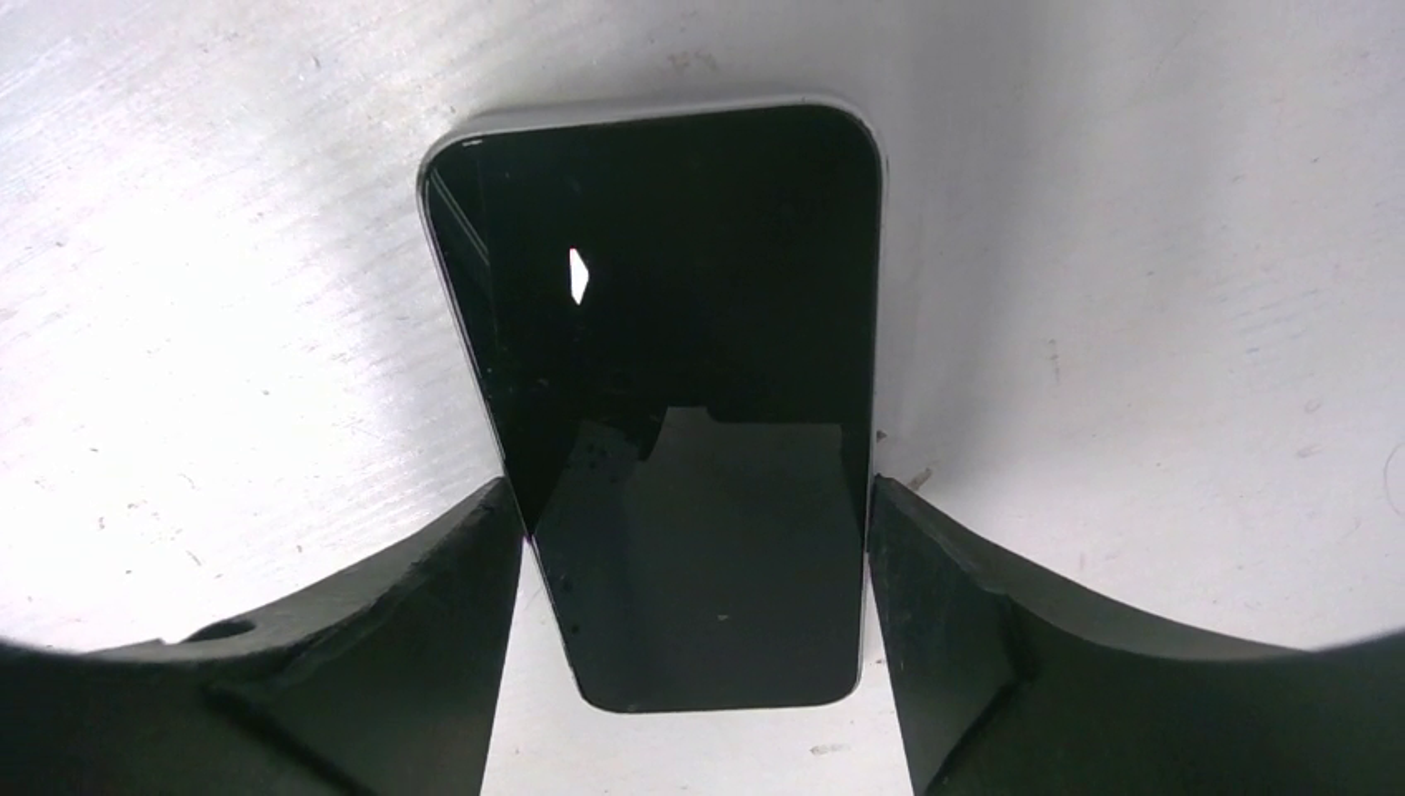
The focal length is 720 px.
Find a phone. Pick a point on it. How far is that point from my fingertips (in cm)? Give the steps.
Where the fingertips would meet: pixel (697, 490), depth: about 14.9 cm
Phone: pixel (696, 398), depth: about 12.4 cm
Forward = object depth - fingertip depth = 12.4 - 14.9 = -2.5 cm
Right of the fingertips: about 0.0 cm
Down from the fingertips: about -1.9 cm
Straight-line distance = sqrt(forward^2 + right^2 + down^2) = sqrt((-2.5)^2 + 0.0^2 + (-1.9)^2) = 3.1 cm
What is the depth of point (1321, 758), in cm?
4.4
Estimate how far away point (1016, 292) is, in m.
0.127
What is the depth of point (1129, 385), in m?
0.138
